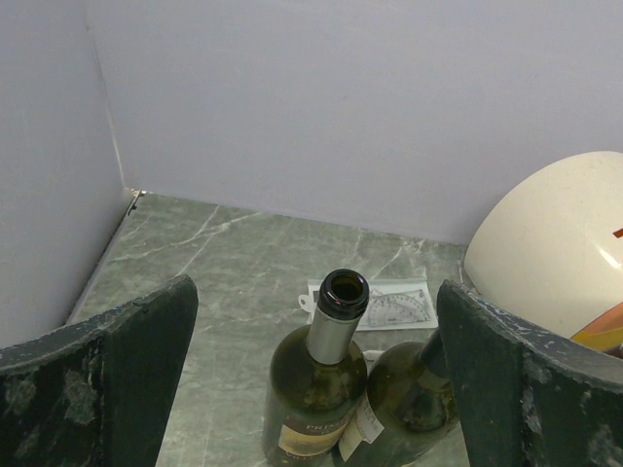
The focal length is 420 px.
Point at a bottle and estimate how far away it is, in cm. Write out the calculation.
Pixel: (317, 377)
Edges: (271, 363), (366, 374)
Size in pixels = √((366 − 271)² + (374 − 363)²) = 96 px
Physical size ≈ 7.0 cm
Distance from the camera = focal length × physical size ÷ size in pixels = 420 × 7.0 ÷ 96 = 30.6 cm
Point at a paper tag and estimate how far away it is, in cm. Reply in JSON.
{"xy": [363, 428], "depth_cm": 33.3}
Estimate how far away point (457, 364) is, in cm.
12.5
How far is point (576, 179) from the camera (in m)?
0.444
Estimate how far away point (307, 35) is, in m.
0.481
